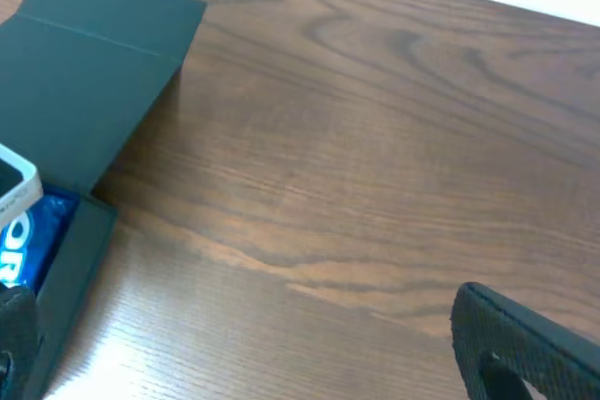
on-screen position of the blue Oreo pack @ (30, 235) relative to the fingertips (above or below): above
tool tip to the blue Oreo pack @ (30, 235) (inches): 11.0
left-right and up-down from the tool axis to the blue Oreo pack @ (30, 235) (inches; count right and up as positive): -6.3, -4.5
